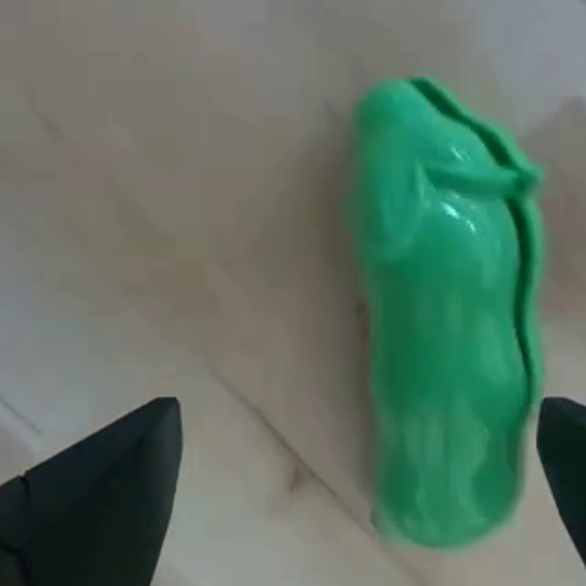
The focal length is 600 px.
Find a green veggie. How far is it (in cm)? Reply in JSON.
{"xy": [449, 315], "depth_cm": 9.4}
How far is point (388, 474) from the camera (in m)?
0.111
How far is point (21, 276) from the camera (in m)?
0.119
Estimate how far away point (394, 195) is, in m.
0.091
